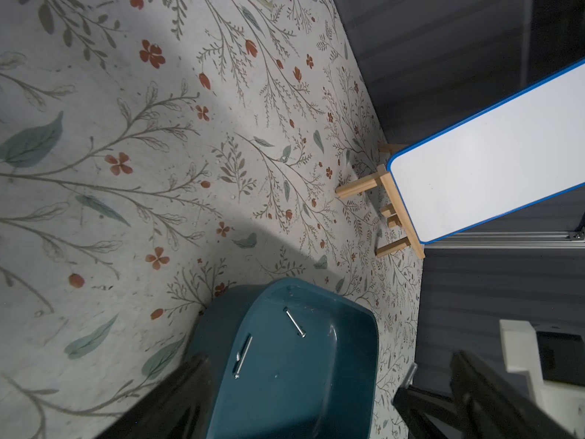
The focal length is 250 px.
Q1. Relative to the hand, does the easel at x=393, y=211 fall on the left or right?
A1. Looks like right.

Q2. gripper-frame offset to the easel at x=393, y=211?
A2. Move 0.106 metres to the right, 0.082 metres down and 0.309 metres forward.

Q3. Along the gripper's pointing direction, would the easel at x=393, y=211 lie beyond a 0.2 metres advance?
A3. yep

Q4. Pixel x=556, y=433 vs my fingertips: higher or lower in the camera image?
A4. In the camera image, pixel x=556, y=433 appears lower than the fingertips.

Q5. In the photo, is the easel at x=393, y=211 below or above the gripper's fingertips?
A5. The easel at x=393, y=211 appears above the gripper's fingertips in the photo.

